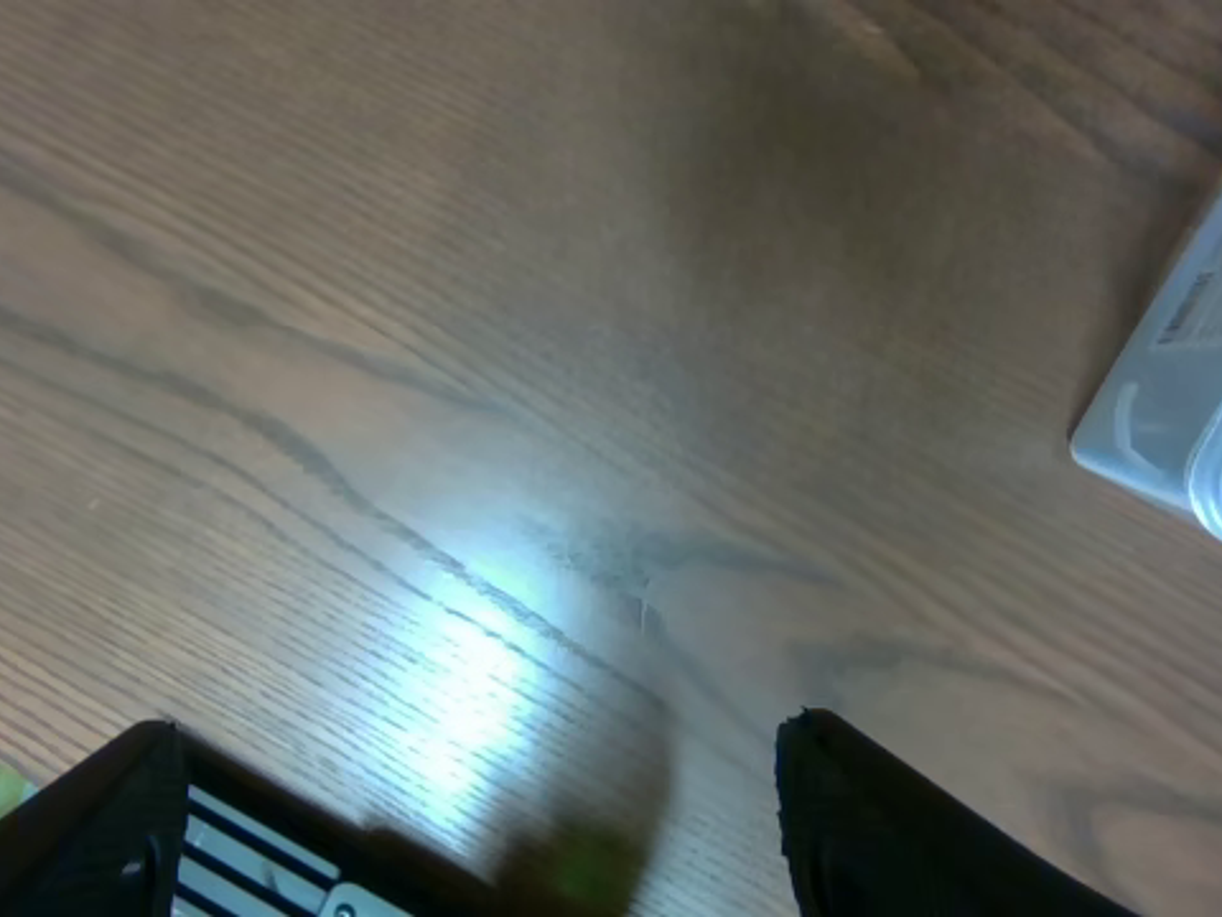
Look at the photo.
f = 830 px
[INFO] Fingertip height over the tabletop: 24.6 centimeters
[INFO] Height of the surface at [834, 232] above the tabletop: 0.0 centimeters
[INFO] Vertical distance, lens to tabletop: 33.6 centimeters
